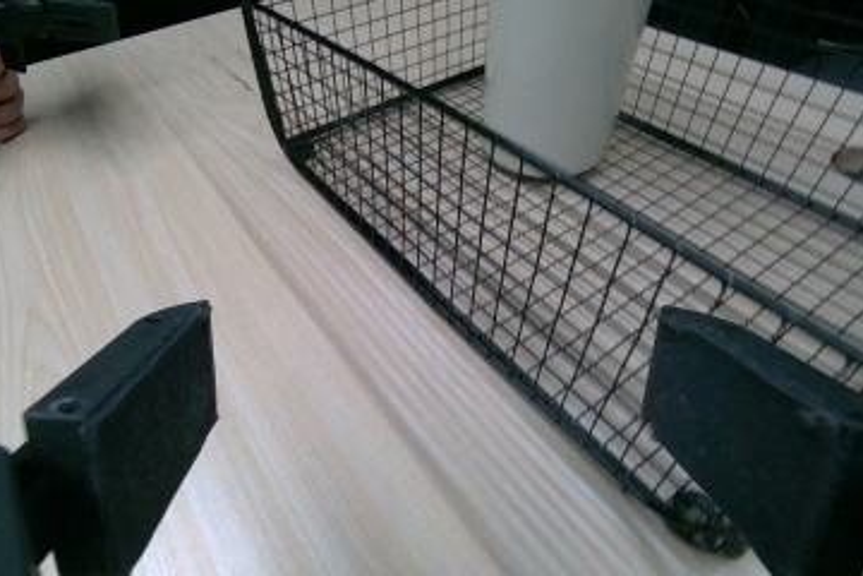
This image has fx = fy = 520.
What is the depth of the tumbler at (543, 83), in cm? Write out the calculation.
Real span ≈ 7.5 cm
Opposite edges: (484, 81), (625, 88)
Span in pixels = √((625 − 484)² + (88 − 81)²) = 141 px
Depth = focal length × real span / span in pixels = 520 × 7.5 / 141 = 27.7 cm
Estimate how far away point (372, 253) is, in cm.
28.6
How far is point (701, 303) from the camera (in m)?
0.24
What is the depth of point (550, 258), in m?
0.27
